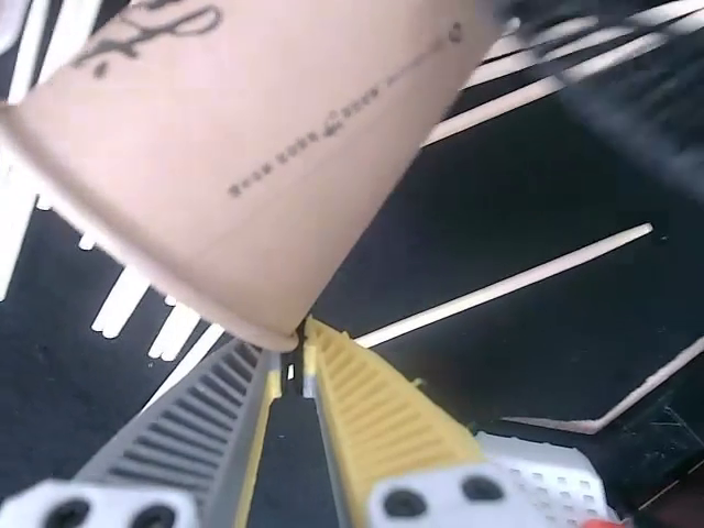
From the camera's point of view, which is nearer: point <259, 503> or the brown paper cup at pixel <243, 144>?
Answer:
The brown paper cup at pixel <243, 144>
From where the camera is, is point <365, 109> the more distant one compared to point <96, 439>? (yes/no)
Answer:
No
Do you think point <297, 146> or point <495, 94> is closer to the camera?
Answer:
Point <297, 146>
Compute the depth of point <28, 77> in camera coordinates.
Answer:
~0.198 m
What's the z-distance of point <635, 212> from the camera?
Answer:
~0.200 m
Calculate the distance from the brown paper cup at pixel <243, 144> to point <365, 109>.
Answer:
~0.026 m
